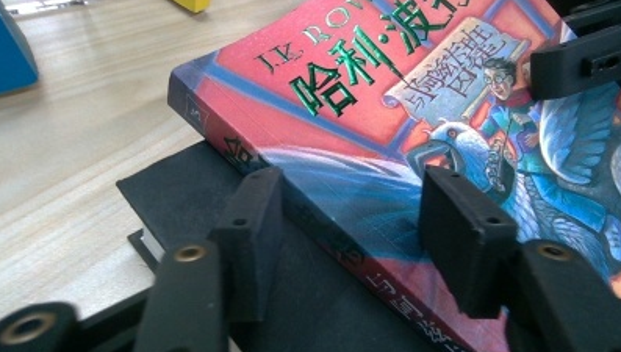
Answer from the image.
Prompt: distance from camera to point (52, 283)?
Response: Somewhere near 11.9 cm.

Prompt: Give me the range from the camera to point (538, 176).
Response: Roughly 14.0 cm.

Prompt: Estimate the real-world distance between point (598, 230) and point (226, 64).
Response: I get 14.9 cm.

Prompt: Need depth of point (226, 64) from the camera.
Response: The camera is 10.6 cm from point (226, 64).

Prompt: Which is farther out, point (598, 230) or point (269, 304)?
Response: I'd go with point (598, 230).

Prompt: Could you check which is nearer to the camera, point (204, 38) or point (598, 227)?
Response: I'd say point (598, 227).

